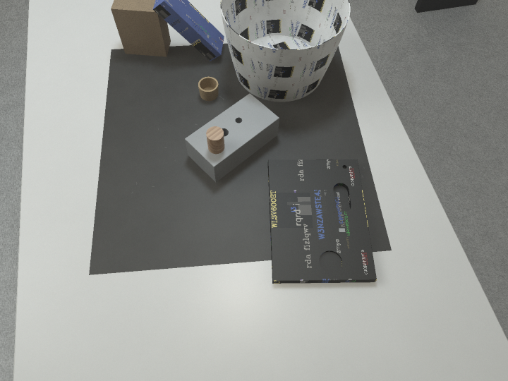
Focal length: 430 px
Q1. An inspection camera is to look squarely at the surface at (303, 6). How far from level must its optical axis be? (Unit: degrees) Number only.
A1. 9

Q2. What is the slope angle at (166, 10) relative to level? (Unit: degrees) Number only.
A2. 90

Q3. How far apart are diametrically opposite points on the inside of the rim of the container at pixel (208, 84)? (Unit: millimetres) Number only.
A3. 30

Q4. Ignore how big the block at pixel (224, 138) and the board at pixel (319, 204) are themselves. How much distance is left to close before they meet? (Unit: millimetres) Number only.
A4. 30

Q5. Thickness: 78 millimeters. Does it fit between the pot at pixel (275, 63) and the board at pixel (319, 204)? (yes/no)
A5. yes

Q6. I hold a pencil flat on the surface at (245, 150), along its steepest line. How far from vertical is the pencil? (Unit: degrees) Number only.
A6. 0

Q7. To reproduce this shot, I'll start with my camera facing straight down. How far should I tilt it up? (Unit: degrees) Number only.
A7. 29

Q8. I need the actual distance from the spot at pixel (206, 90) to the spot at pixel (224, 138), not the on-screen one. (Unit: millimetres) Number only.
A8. 124

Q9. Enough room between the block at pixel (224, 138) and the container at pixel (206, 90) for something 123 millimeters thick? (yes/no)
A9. no

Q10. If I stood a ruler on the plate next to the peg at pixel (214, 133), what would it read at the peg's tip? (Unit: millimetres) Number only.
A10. 35

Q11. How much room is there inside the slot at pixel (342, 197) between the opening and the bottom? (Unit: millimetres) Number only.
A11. 8

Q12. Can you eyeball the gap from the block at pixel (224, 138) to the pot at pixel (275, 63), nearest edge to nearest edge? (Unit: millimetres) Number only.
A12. 26

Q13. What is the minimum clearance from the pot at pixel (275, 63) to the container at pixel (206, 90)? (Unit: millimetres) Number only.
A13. 39

